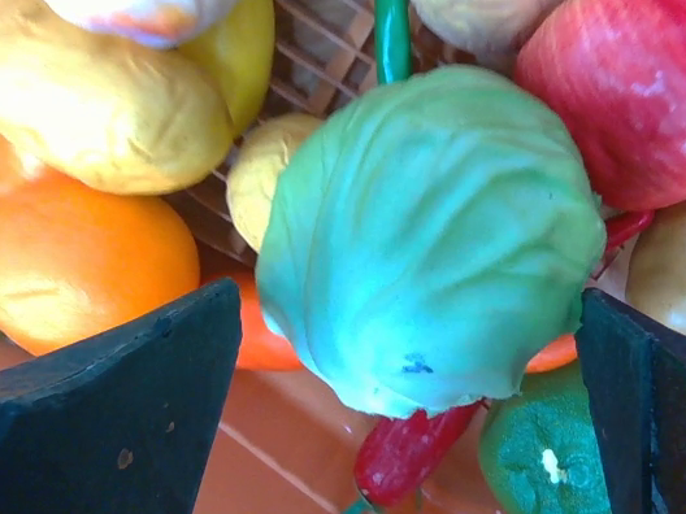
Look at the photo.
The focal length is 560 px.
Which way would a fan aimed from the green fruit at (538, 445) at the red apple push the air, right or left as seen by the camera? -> Right
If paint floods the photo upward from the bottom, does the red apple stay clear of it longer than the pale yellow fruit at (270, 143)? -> Yes
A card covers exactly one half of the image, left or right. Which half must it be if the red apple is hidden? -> Right
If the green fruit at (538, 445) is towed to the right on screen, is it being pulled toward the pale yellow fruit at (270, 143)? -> No
